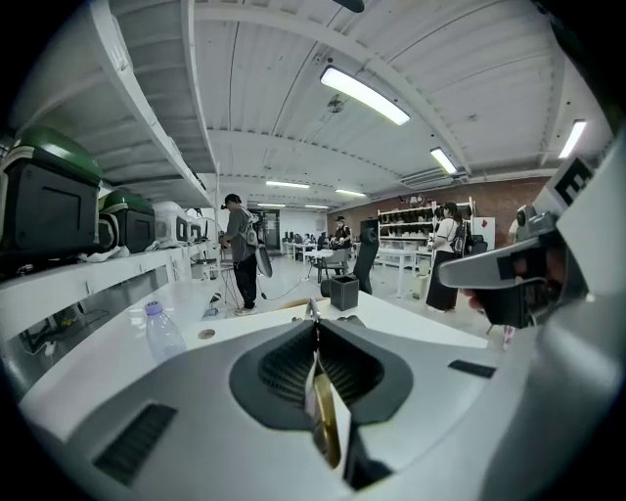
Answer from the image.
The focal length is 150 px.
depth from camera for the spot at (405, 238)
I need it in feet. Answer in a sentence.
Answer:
From the viewpoint of this photo, the spot at (405, 238) is 13 ft away.
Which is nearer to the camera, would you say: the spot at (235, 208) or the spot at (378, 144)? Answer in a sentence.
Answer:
Between the spot at (235, 208) and the spot at (378, 144), the one more in the foreground is the spot at (235, 208).
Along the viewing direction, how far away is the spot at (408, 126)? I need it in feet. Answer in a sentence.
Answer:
The distance from the camera to the spot at (408, 126) comes out to 5 ft.
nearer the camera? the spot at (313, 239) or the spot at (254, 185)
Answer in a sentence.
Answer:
Of the two, the spot at (313, 239) and the spot at (254, 185), the one nearest the camera is the spot at (254, 185).
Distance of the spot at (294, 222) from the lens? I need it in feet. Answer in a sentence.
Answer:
The camera is separated from the spot at (294, 222) by 15 ft.
